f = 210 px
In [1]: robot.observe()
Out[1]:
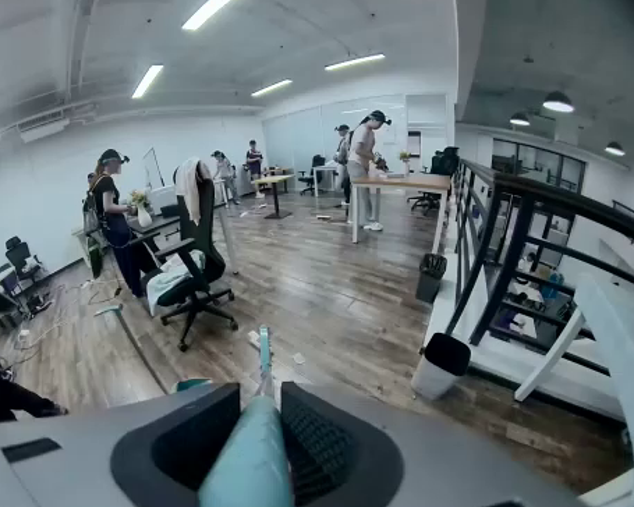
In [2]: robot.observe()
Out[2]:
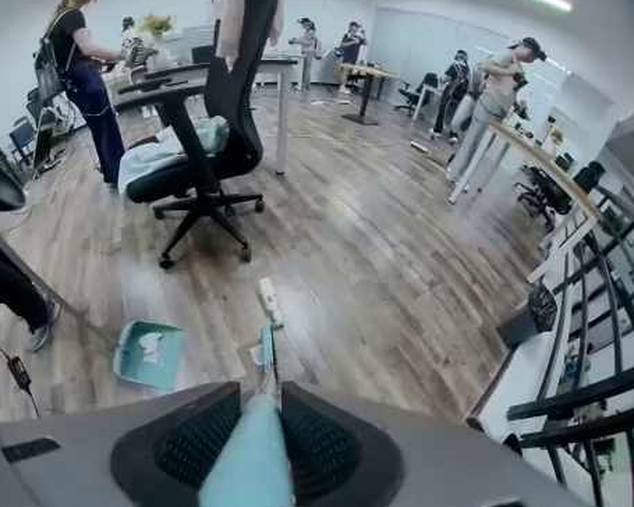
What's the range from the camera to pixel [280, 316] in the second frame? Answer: approximately 804 mm
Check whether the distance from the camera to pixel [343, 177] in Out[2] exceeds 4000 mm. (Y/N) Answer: N
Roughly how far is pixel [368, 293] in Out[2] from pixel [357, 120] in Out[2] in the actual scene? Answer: approximately 2808 mm
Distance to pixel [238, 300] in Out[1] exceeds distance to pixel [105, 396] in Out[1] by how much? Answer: approximately 982 mm
